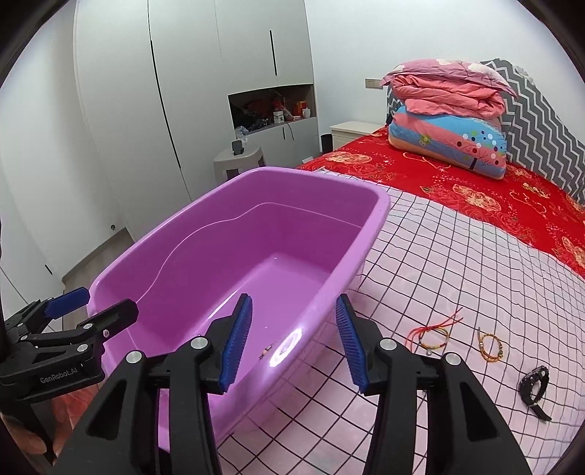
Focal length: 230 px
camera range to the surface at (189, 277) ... 325 mm
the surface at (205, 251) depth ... 341 mm
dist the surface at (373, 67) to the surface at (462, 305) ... 2021 mm
